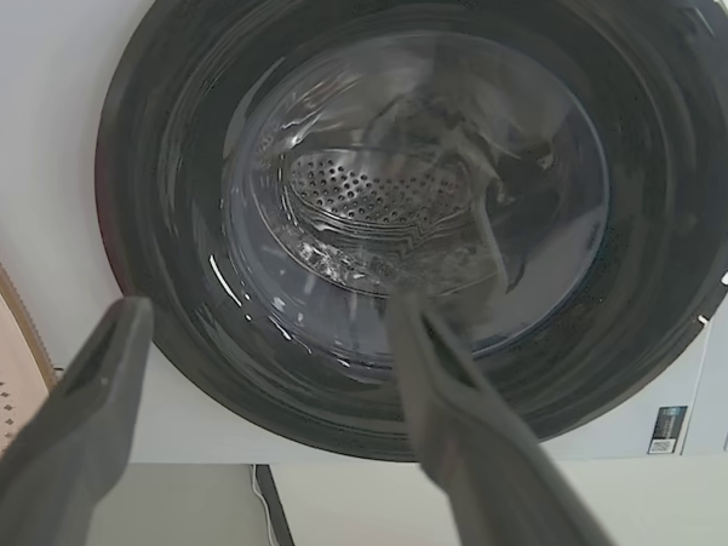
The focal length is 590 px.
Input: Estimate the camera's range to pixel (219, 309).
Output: That's 546 mm.
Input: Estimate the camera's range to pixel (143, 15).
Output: That's 407 mm.
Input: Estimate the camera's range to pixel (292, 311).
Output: That's 592 mm.
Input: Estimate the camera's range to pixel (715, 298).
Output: That's 502 mm.
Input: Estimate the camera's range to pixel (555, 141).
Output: That's 482 mm.
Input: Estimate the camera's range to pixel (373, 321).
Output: That's 613 mm.
